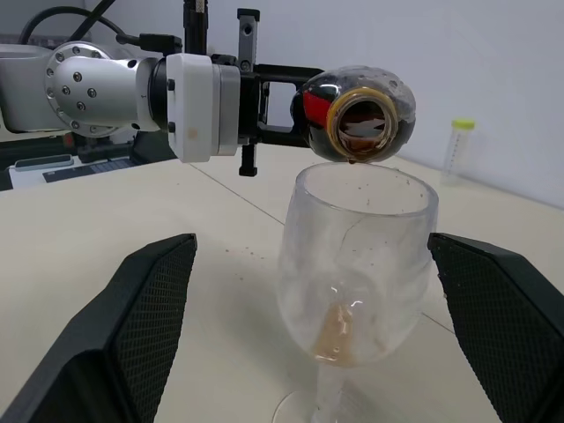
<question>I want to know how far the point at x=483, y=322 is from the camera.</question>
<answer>7.6 cm.</answer>
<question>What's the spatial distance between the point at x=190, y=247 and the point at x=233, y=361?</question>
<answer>20.0 cm.</answer>
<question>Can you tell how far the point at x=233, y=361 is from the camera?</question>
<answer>26.6 cm.</answer>
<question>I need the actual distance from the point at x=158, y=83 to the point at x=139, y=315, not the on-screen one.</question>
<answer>17.5 cm.</answer>
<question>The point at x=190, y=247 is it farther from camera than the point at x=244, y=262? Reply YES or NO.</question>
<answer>NO.</answer>
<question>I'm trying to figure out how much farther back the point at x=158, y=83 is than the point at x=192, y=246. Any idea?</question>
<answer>10.6 cm.</answer>
